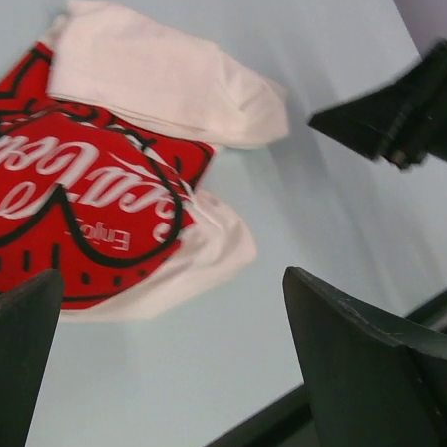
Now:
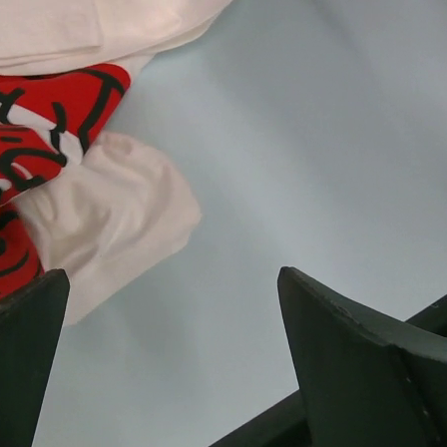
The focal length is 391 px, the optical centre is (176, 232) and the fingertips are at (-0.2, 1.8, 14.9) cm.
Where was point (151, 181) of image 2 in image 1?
[225, 228]
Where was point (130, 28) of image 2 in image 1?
[218, 126]
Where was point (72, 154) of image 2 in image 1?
[190, 194]
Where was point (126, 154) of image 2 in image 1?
[213, 205]
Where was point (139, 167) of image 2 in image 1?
[220, 216]
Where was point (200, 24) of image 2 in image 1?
[257, 140]
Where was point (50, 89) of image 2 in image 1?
[171, 145]
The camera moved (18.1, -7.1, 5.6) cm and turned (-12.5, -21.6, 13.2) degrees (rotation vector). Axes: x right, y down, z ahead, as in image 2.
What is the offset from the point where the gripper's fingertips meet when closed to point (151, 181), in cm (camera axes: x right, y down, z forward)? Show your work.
Same point in image 1: (225, 228)
Lens distortion: small
With the camera's turn undone = (225, 228) rotated by (12.5, 21.6, -13.2) degrees = (380, 102)
Shift in x = 380 - 151 = 229 px
Pixels from centre = 380 - 176 = 204 px
Depth = (focal length * move right - pixels from centre * move ahead) / shift = (391 * 18.1 - 204 * 5.6) / 229 = (7077.1 - 1142.4) / 229 = 5934.7 / 229 = 25.9 cm
Right of the camera = (x - centre x) * depth / focal length = (151 - 176) * 25.9 / 391 = -1.7 cm
Down from the camera = (y - centre y) * depth / focal length = (181 - 232) * 25.9 / 391 = -3.4 cm
Offset = (right, down, depth) - fingertips = (-1.7, -3.4, 25.9) - (-0.2, 1.8, 14.9) = (-1.5, -5.2, 11.0) cm
Between the fingers? no
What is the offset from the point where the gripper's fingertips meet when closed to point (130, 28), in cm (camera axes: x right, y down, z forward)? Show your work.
Same point in image 1: (218, 126)
Lens distortion: small
With the camera's turn undone = (218, 126) rotated by (12.5, 21.6, -13.2) degrees = (349, -20)
Shift in x = 349 - 130 = 219 px
Pixels from centre = 349 - 176 = 173 px
Depth = (focal length * move right - pixels from centre * move ahead) / shift = (391 * 18.1 - 173 * 5.6) / 219 = (7077.1 - 968.8) / 219 = 6108.3 / 219 = 27.9 cm
Right of the camera = (x - centre x) * depth / focal length = (130 - 176) * 27.9 / 391 = -3.3 cm
Down from the camera = (y - centre y) * depth / focal length = (28 - 232) * 27.9 / 391 = -14.6 cm
Offset = (right, down, depth) - fingertips = (-3.3, -14.6, 27.9) - (-0.2, 1.8, 14.9) = (-3.1, -16.4, 13.0) cm
Between the fingers? no
